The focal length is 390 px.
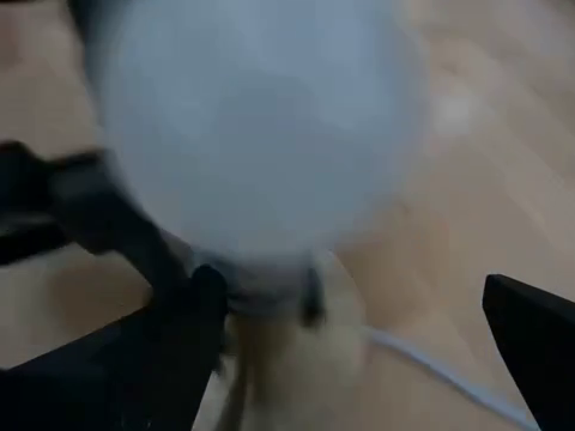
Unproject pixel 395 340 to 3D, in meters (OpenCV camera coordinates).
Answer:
(0.052, 0.059, 0.181)

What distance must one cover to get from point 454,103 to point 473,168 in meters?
0.062

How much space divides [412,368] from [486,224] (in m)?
0.098

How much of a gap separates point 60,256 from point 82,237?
0.073 meters

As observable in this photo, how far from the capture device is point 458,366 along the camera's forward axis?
0.573 ft

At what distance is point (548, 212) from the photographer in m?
0.225

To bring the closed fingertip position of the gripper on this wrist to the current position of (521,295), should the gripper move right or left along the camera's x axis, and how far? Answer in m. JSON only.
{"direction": "right", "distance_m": 0.035}

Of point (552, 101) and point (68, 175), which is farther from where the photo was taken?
point (552, 101)

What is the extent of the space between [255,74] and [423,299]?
0.158 metres

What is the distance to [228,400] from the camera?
16.5cm

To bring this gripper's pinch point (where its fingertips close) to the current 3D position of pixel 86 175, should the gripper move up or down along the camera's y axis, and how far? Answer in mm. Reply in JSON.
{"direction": "up", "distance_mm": 33}

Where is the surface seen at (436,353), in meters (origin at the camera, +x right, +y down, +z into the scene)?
(0.070, 0.065, 0.178)

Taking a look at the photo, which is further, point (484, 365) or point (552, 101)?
point (552, 101)

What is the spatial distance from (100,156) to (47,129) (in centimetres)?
13.1

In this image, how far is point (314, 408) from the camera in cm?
16.4

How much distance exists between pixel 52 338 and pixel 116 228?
0.248 feet

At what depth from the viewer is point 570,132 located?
266mm

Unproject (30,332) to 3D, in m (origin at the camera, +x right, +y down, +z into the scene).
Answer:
(-0.113, 0.052, 0.180)

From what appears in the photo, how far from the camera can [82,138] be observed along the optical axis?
0.798ft

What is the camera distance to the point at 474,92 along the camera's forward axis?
285 mm

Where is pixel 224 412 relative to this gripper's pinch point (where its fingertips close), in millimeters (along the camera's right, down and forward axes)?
(-44, 62, 54)

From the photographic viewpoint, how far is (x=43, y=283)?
7.59 inches

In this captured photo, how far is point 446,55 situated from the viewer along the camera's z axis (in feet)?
1.019

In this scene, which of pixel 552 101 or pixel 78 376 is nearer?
pixel 78 376

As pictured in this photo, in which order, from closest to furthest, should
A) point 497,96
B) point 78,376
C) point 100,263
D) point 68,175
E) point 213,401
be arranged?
point 78,376 < point 68,175 < point 213,401 < point 100,263 < point 497,96

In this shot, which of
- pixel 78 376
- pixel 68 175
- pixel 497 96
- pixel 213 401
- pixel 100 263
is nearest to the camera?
pixel 78 376

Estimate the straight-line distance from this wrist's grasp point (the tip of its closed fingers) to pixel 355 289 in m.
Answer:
0.090
